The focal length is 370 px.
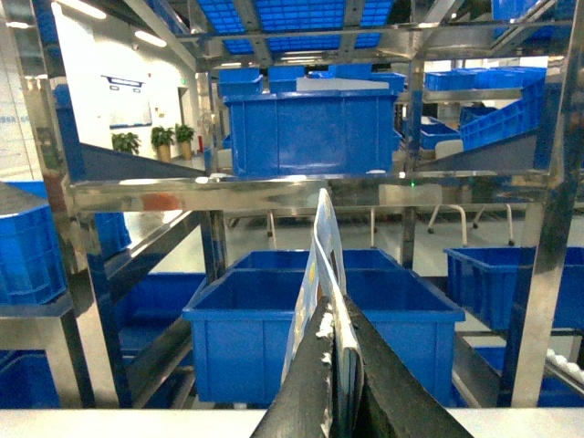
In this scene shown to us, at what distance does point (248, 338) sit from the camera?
627 millimetres

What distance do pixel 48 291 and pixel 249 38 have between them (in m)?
0.71

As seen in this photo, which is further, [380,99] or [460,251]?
[460,251]

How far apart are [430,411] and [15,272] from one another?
0.73 m

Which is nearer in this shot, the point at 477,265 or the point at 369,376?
the point at 369,376

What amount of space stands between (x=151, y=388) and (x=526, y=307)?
695mm

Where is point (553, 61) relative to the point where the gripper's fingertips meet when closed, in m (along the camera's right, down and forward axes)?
(0.291, -0.219, 0.331)

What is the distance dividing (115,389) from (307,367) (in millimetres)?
639

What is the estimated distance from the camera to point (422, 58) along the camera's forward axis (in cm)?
106.4

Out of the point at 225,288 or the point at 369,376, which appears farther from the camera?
the point at 225,288

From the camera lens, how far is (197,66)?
42.30 inches

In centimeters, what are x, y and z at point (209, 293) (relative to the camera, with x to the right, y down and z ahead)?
(-18.8, 13.7, 75.9)

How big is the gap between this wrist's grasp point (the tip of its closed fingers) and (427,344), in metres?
0.58

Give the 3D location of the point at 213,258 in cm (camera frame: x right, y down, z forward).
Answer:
(-30.7, 11.2, 131.0)

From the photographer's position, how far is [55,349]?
0.57m

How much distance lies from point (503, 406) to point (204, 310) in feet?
1.66

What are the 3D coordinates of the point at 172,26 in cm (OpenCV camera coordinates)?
(-30.2, -47.6, 86.6)

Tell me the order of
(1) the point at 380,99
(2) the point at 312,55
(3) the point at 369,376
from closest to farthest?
(3) the point at 369,376
(1) the point at 380,99
(2) the point at 312,55

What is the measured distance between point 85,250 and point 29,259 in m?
0.16

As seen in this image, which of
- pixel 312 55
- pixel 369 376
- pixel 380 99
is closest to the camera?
pixel 369 376

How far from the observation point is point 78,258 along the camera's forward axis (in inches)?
20.60

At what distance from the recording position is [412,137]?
1.13 metres

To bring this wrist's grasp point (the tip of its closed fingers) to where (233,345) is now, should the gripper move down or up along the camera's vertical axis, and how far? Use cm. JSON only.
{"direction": "down", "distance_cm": 18.1}

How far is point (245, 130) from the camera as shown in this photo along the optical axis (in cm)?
77.2

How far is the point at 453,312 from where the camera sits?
23.55 inches

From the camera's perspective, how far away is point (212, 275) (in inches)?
52.33

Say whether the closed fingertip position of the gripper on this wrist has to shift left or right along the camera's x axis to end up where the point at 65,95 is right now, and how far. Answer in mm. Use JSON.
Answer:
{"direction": "left", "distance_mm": 320}
